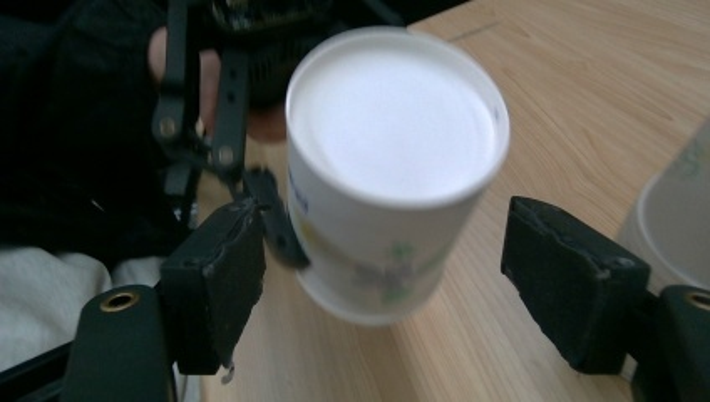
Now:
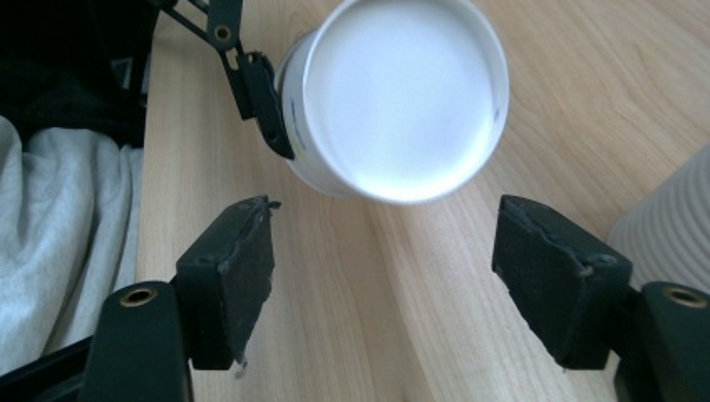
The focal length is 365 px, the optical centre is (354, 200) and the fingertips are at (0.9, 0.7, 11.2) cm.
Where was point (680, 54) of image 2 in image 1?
[622, 133]
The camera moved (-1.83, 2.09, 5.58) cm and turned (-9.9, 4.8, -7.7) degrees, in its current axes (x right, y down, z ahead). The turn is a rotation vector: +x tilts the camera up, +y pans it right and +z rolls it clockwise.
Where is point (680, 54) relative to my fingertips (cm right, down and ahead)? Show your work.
In image 1: (622, 133)
Lens distortion: small
With the camera's turn undone = (622, 133) rotated by (9.9, -4.8, 7.7) degrees = (597, 106)
Disparity in x = 597 − 680 = -83 px
Pixels from centre = 597 − 354 = 243 px
Depth = (focal length × move right − pixels from centre × move ahead) ÷ disparity = (365 × (-1.83) − 243 × 5.58) ÷ (-83) = (-667.95 − 1355.94) ÷ (-83) = -2023.89 ÷ (-83) = 24.4 cm
Right of the camera ≈ 22.0 cm
Down from the camera ≈ -9.9 cm
From the fingertips = (right, down, depth) − fingertips = (22.0, -9.9, 24.4) − (0.9, 0.7, 11.2) = (21.1, -10.6, 13.2) cm
Between the fingers? no
